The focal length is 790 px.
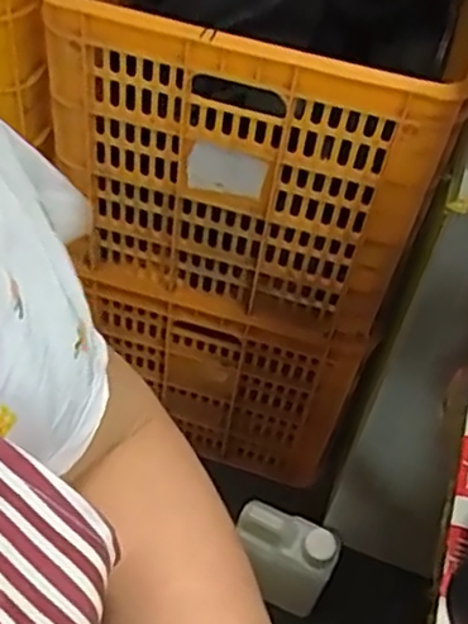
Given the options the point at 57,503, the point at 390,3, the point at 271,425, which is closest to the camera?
the point at 57,503

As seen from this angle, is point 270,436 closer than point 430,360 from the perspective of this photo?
No

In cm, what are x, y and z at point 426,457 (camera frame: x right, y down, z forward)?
(22.7, 17.0, 95.2)

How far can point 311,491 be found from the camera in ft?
4.075

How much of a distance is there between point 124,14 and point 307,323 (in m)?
0.431

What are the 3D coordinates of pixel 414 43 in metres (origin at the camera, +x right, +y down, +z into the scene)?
(0.234, -0.349, 1.020)

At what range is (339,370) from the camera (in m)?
1.035

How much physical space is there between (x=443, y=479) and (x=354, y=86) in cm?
49.6

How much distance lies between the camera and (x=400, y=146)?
0.737m

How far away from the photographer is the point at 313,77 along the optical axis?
707 mm

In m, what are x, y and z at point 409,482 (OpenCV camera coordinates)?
(0.214, 0.208, 0.989)

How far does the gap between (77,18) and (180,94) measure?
121 millimetres

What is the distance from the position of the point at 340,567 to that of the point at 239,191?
1.791 ft

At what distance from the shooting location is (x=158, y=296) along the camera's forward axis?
102.1 cm

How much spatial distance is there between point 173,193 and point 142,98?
122mm

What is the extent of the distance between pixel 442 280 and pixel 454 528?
0.279 metres

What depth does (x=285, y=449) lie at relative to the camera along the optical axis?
120.4 centimetres

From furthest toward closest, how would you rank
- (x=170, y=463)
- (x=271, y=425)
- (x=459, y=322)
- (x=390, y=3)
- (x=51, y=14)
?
1. (x=271, y=425)
2. (x=390, y=3)
3. (x=51, y=14)
4. (x=459, y=322)
5. (x=170, y=463)

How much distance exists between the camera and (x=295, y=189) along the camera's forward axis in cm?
82.2

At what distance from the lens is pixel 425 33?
3.299ft

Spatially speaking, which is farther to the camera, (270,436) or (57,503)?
(270,436)

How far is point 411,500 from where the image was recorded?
1004 millimetres

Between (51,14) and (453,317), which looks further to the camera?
(51,14)
